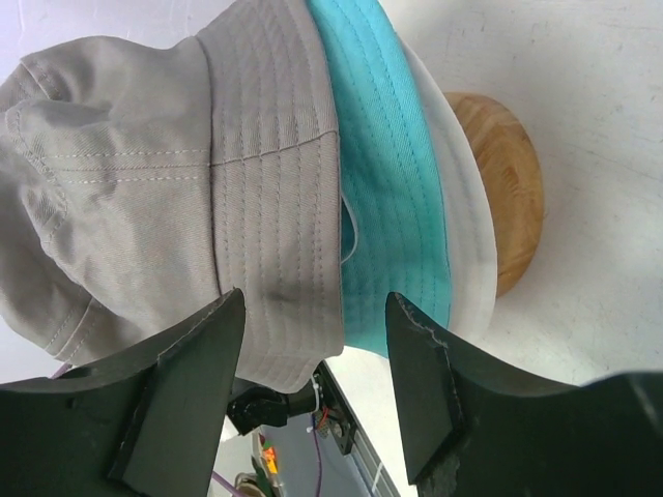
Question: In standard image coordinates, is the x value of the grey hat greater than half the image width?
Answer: No

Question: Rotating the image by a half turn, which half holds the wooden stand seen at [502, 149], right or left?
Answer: Left

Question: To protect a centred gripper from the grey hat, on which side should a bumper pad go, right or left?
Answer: Left

